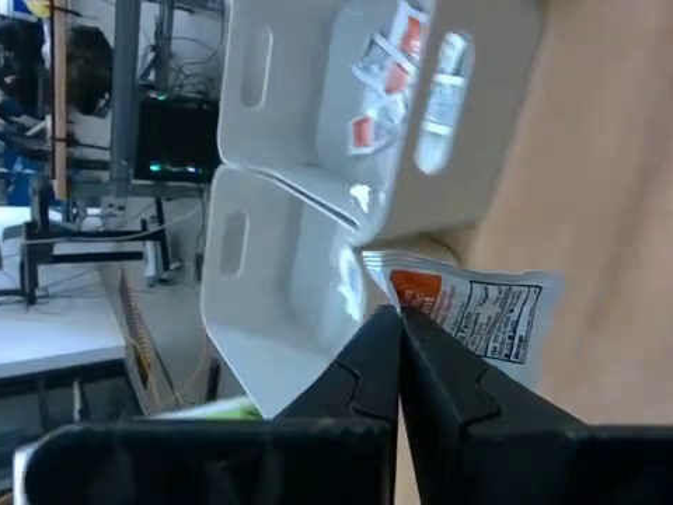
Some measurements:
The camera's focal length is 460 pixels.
<question>Can you tell how far the spot at pixel column 97, row 281 is from the camera, in cm? Round it. Just the number.</question>
<answer>451</answer>
<question>please estimate depth for the white packet at column 478, row 312
(in cm) Round it. Just the number.</question>
<answer>11</answer>
<question>Camera distance of the spot at pixel column 229, row 358, in cm? Round it. Just the number.</question>
<answer>34</answer>
